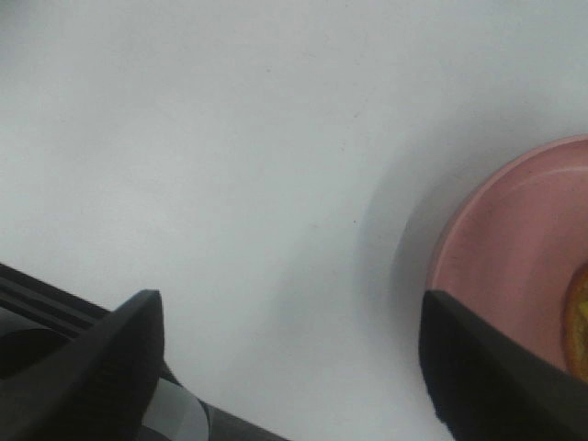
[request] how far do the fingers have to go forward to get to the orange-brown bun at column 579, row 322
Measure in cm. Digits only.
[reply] 10.0
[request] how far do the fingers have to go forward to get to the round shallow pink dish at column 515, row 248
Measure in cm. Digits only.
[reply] 14.0
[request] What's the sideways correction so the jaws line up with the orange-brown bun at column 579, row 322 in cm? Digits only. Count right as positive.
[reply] +15.1
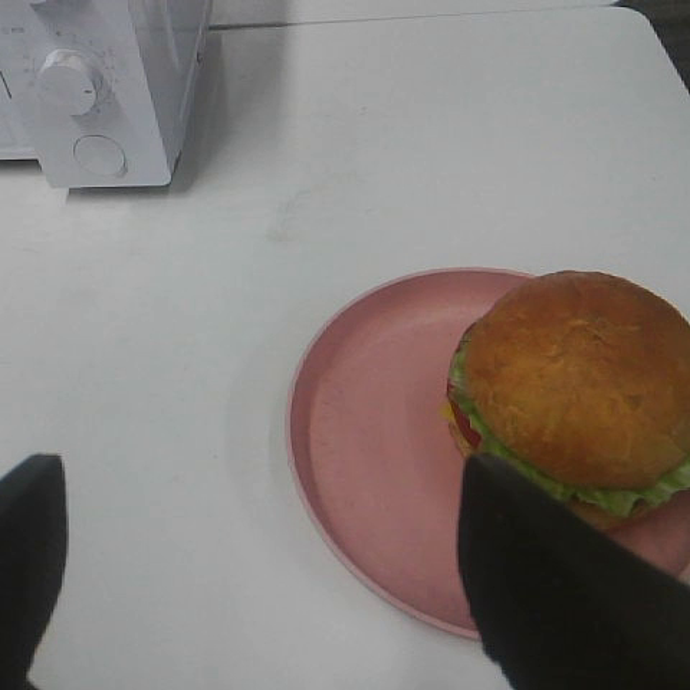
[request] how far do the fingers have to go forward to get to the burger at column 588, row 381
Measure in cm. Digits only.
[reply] 16.0
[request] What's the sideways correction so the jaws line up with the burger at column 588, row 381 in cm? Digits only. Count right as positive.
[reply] +13.5
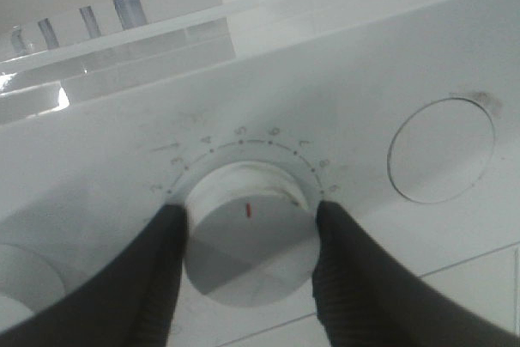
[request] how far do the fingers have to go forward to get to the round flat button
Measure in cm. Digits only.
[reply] 1.8
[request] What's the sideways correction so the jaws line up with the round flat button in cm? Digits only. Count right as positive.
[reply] +6.0
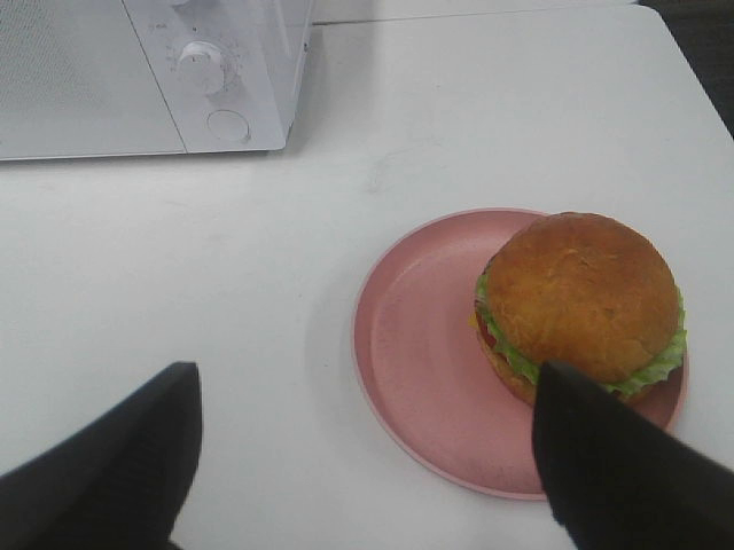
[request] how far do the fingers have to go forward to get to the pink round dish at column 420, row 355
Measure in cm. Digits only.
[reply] 23.5
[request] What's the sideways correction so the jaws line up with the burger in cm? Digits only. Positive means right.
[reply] +11.5
